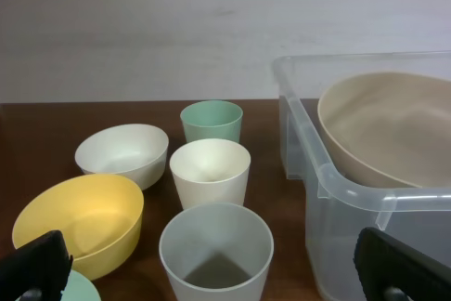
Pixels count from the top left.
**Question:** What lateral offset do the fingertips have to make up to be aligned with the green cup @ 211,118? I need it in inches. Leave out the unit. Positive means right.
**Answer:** -0.3

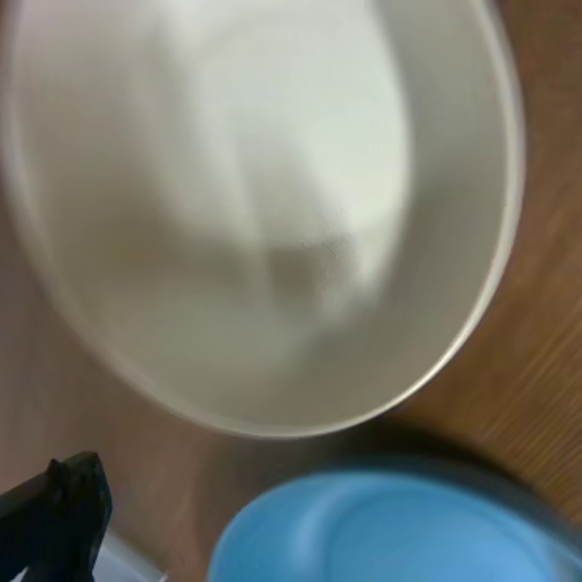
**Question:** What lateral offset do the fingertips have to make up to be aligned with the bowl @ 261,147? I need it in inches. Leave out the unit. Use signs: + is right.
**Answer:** -1.7

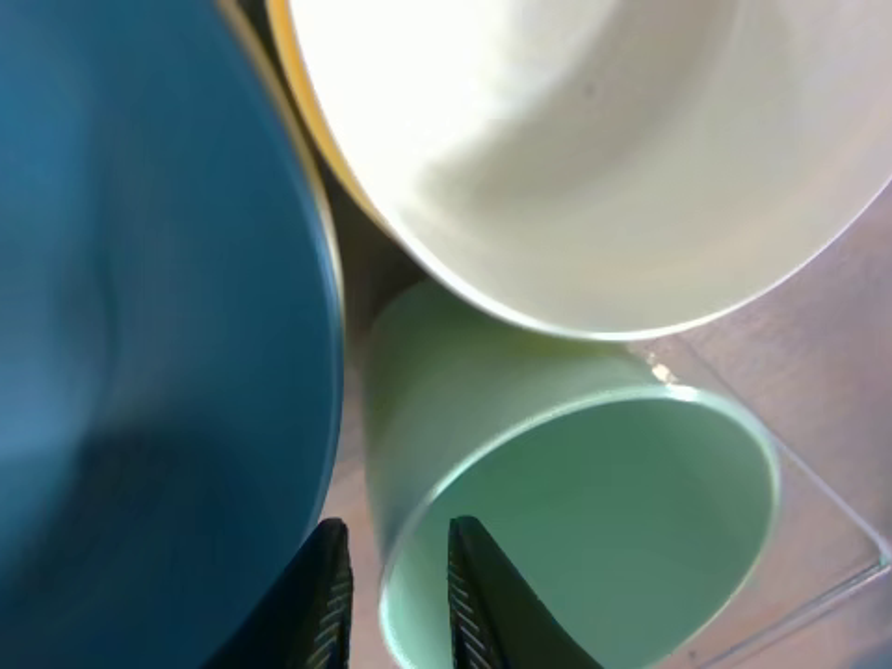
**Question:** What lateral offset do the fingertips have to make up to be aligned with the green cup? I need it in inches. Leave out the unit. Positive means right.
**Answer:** +2.1

